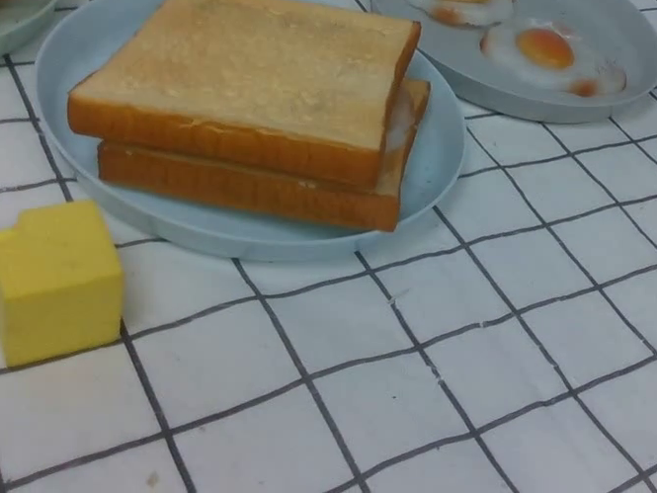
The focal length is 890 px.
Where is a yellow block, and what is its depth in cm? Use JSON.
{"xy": [51, 259], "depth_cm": 28.0}
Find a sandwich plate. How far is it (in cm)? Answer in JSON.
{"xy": [223, 232], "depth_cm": 33.3}
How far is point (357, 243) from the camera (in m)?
0.352
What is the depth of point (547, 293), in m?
0.382
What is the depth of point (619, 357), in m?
0.366
